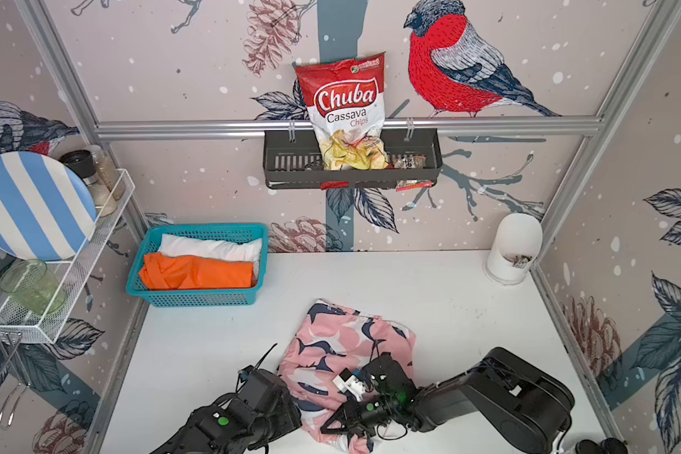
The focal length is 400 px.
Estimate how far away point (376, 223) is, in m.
1.22
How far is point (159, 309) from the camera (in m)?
1.09
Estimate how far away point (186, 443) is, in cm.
54.8
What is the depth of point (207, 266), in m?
1.11
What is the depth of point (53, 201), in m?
0.77
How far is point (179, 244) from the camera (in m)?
1.16
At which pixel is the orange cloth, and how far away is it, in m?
(157, 270), 1.081 m
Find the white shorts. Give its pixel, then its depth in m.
(249, 252), 1.139 m
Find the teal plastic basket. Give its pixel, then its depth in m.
(209, 264), 1.118 m
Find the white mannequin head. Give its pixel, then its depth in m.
(519, 235), 1.121 m
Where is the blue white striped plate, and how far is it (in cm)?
(34, 207), 74.3 cm
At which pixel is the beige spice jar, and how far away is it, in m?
(106, 170), 0.865 m
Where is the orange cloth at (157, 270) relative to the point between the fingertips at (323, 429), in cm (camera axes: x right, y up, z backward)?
-45.0, 35.7, -20.5
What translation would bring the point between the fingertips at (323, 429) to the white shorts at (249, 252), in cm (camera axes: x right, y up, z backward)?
-21.1, 41.1, -26.3
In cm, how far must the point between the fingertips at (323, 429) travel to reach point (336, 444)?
5.0
